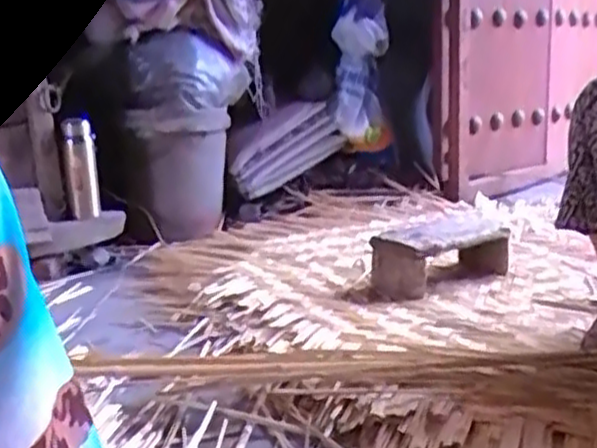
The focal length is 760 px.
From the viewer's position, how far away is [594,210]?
3.546ft

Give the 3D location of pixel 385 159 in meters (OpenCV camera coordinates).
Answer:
(0.253, -0.188, 2.197)

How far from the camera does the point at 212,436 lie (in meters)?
0.998

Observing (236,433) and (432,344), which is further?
(432,344)

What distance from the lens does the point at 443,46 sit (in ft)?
6.605

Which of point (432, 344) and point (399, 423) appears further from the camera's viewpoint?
point (432, 344)

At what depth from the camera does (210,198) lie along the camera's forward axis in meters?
1.947

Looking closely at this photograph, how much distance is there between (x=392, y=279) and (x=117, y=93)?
820 millimetres

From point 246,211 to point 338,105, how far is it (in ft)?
1.352

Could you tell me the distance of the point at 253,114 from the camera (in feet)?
6.725

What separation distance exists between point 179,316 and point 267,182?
693 millimetres

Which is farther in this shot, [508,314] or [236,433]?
[508,314]

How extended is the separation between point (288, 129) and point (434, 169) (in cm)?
48.0

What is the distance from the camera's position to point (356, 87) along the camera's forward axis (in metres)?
2.159

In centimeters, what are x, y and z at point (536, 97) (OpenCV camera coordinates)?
(71.8, -38.2, 227.7)

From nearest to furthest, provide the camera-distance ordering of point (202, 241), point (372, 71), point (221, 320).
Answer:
point (221, 320) < point (202, 241) < point (372, 71)

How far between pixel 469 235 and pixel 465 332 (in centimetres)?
22.9

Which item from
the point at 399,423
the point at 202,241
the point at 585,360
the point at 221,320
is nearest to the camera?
the point at 399,423

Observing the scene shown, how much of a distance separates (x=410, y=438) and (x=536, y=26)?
1.539m

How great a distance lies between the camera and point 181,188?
1935 mm

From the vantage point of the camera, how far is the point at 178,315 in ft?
4.701

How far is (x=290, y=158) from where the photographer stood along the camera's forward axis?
2102 mm

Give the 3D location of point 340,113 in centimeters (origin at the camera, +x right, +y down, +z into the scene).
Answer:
(12.1, -31.8, 217.2)
